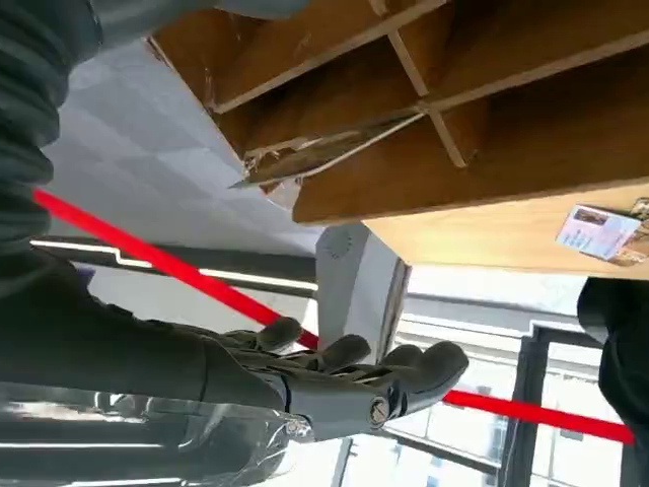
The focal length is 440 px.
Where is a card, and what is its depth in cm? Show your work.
Pixel: (597, 230)
Opposite edges: (565, 222), (625, 241)
Span in the image = sqrt((625 - 565)^2 + (241 - 222)^2) = 63 px
Real span: about 5.7 cm
Distance from the camera = focal length * real span / span in the image = 440 * 5.7 / 63 = 39.8 cm
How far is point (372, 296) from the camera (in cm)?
139.7
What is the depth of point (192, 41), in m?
0.20
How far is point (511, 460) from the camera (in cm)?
304.3
